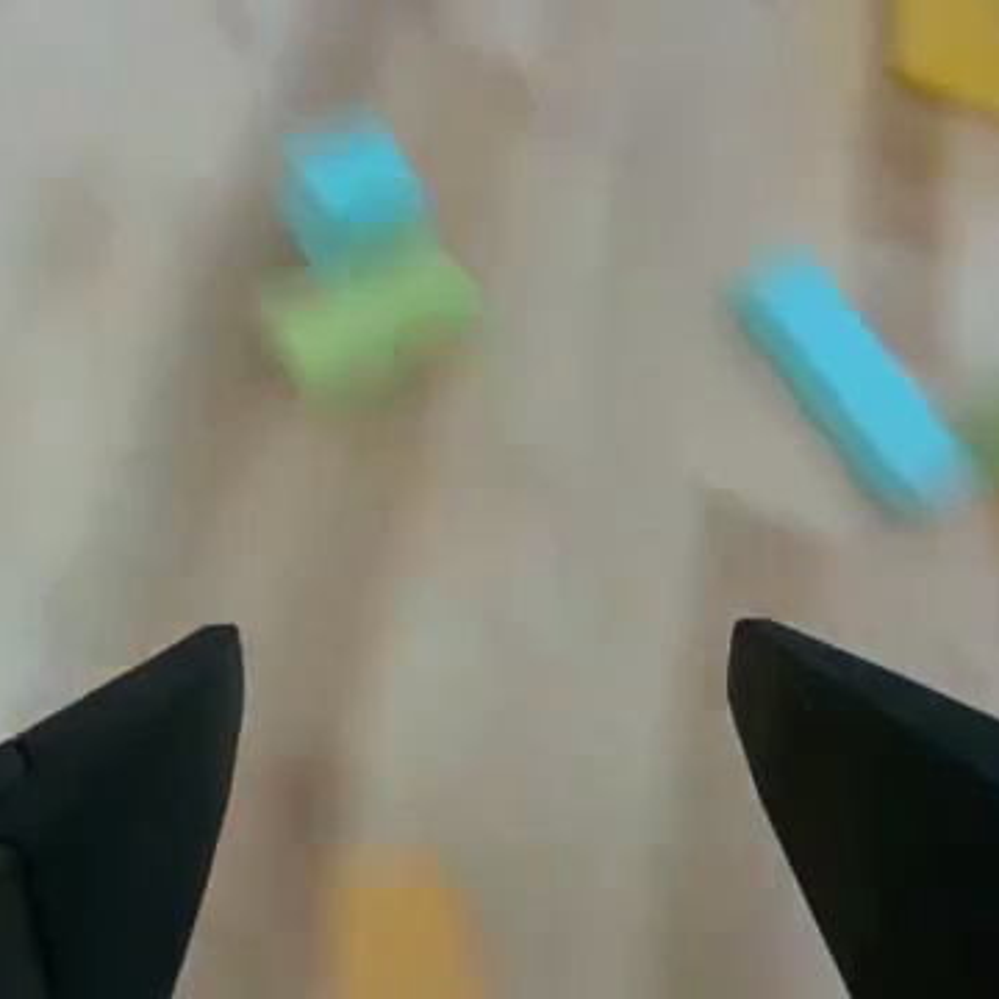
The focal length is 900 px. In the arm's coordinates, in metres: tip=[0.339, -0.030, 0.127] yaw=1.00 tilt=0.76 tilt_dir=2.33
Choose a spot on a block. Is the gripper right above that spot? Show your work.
Block: pixel (853, 387)
Spot straight below the gripper: (329, 775)
Gap right in the picture ≈ 0.165 m
Gap up in the picture ≈ 0.123 m
Picture right, in the arm's axes = (cos(yaw), sin(yaw)) = (cos(1.00), sin(1.00)) = (0.540, 0.841)
Picture up, in the arm's axes = (-sin(yaw), cos(yaw)) = (-0.841, 0.540)
Move = gap right * picture right + gap up * picture up = 0.165 * (0.540, 0.841) + 0.123 * (-0.841, 0.540) = (-0.014, 0.205) m
Target = tip + move = (0.339, -0.030) + (-0.014, 0.205) = (0.325, 0.175) m
Distance to move = sqrt((-0.014)^2 + 0.205^2) = 0.205 m
Lined up (within 0.02 m)? 0.205 >= 0.02, so no
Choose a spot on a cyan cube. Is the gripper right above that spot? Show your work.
Cyan cube: pixel (353, 192)
Spot straight below the gripper: (329, 775)
Gap right in the picture ≈ -0.003 m
Gap up in the picture ≈ 0.156 m
Picture right, in the arm's axes = (cos(yaw), sin(yaw)) = (cos(1.00), sin(1.00)) = (0.540, 0.841)
Picture up, in the arm's axes = (-sin(yaw), cos(yaw)) = (-0.841, 0.540)
Move = gap right * picture right + gap up * picture up = -0.003 * (0.540, 0.841) + 0.156 * (-0.841, 0.540) = (-0.133, 0.082) m
Target = tip + move = (0.339, -0.030) + (-0.133, 0.082) = (0.206, 0.052) m
Distance to move = sqrt((-0.133)^2 + 0.082^2) = 0.156 m
Lined up (within 0.02 m)? 0.156 >= 0.02, so no
